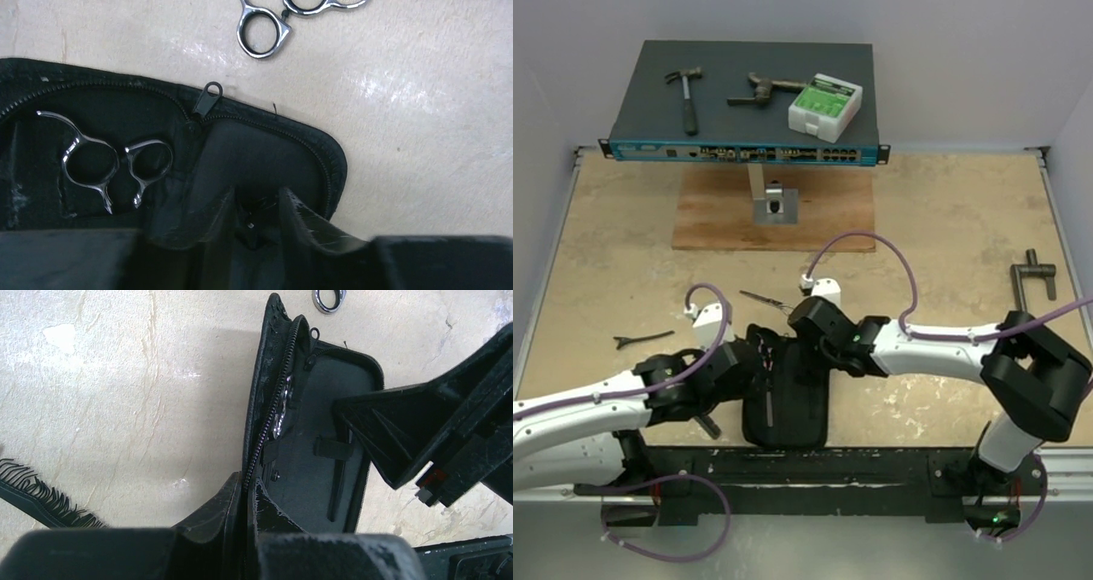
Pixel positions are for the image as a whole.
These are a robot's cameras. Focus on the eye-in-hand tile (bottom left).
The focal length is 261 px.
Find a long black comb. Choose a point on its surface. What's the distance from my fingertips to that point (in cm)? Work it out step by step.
Where the fingertips would meet: pixel (246, 479), depth ≈ 14.8 cm
Long black comb: pixel (42, 498), depth ≈ 16.7 cm
Forward = object depth - fingertip depth = 16.7 - 14.8 = 1.9 cm
Right of the fingertips ≈ -13.3 cm
Down from the fingertips ≈ 1.6 cm
Straight-line distance = √(forward² + right² + down²) = √(1.9² + (-13.3)² + 1.6²) = 13.5 cm
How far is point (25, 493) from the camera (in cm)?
16.3
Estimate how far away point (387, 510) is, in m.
0.283
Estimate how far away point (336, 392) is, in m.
0.219
